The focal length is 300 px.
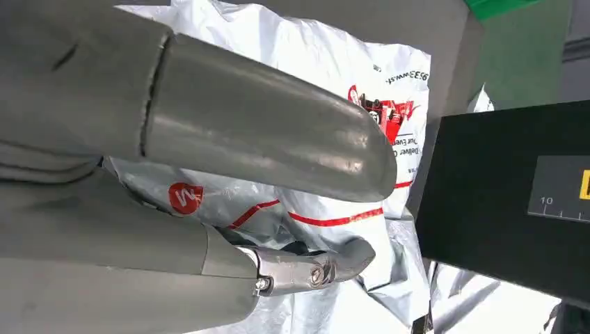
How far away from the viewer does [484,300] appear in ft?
0.950

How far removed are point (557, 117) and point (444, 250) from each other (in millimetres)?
135

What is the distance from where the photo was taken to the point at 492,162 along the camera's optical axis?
9.94 inches

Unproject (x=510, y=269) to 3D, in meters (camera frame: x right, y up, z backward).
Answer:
(0.157, -0.074, -0.218)

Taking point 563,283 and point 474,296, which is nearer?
point 563,283

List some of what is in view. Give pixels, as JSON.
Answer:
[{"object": "parcel", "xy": [327, 77]}]

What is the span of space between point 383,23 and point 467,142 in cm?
13.3

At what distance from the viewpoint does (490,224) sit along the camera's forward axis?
239mm

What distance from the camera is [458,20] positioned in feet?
1.035

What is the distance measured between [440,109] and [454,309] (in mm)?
206

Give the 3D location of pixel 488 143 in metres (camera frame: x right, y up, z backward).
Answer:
(0.168, 0.022, -0.260)

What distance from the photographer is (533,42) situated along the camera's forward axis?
42.6 centimetres

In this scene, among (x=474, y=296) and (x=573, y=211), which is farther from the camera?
(x=474, y=296)

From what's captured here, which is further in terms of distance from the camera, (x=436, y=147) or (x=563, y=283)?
(x=436, y=147)

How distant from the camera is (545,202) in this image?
0.702 feet

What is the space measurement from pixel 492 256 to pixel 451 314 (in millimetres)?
114

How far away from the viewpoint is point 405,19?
26.7cm

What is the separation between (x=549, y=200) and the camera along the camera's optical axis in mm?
212
